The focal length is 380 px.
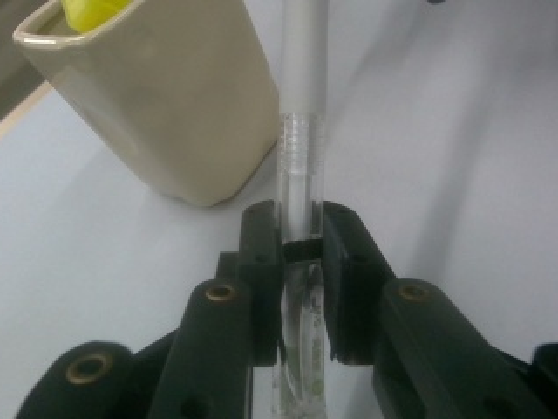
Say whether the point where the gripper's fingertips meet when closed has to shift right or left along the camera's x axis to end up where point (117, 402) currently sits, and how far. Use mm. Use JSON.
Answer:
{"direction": "left", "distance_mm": 26}

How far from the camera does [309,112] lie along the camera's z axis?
0.087 metres

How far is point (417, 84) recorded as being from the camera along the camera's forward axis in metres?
0.221

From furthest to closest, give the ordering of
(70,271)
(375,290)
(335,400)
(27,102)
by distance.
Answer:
(27,102) > (70,271) > (335,400) > (375,290)

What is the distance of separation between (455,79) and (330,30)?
0.365 feet

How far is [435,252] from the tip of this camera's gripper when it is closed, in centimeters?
7.7

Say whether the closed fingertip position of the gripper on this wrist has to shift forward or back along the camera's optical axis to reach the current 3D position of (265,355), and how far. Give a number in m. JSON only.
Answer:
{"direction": "back", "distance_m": 0.037}

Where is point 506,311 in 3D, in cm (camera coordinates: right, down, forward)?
(8.1, 3.6, 13.9)

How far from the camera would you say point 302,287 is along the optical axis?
87mm

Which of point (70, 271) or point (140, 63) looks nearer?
point (140, 63)

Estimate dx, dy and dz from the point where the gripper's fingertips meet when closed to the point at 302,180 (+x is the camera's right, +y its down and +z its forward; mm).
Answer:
(1, -14, -27)

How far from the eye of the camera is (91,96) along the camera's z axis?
0.154 metres

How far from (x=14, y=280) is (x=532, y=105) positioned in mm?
311

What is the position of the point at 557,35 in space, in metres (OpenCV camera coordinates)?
(0.148, -0.093, 0.209)

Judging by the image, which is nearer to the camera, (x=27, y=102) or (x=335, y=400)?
(x=335, y=400)

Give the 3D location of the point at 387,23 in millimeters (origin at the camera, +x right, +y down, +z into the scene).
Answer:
(76, -129, 266)

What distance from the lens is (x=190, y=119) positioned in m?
0.165

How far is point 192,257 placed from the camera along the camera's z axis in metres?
0.199

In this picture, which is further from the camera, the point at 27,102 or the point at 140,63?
the point at 27,102

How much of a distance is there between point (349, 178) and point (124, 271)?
133 mm

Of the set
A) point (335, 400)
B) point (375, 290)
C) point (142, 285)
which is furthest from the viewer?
point (142, 285)

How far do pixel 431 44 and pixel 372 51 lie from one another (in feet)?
0.118

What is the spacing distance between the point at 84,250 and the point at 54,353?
63 mm

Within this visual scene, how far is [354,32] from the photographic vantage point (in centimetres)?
27.3

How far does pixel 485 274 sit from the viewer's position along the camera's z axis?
148 millimetres

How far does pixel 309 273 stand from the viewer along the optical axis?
0.290 feet

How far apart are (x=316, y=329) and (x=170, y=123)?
11.2cm
